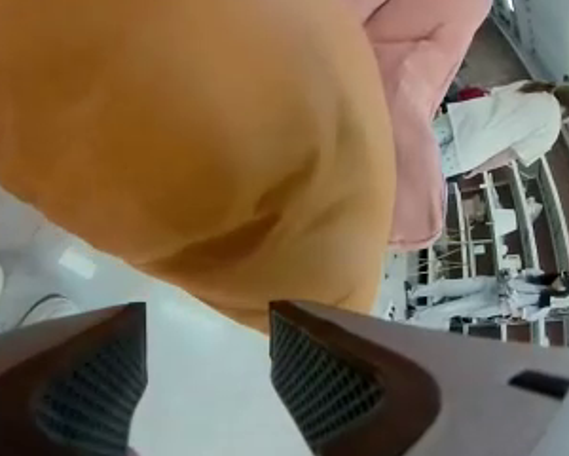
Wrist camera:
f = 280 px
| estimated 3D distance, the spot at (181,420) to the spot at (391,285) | 2.049 metres |
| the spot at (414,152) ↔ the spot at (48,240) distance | 0.666 metres |
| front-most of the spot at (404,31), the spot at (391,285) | the spot at (404,31) |
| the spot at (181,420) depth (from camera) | 0.746 metres |
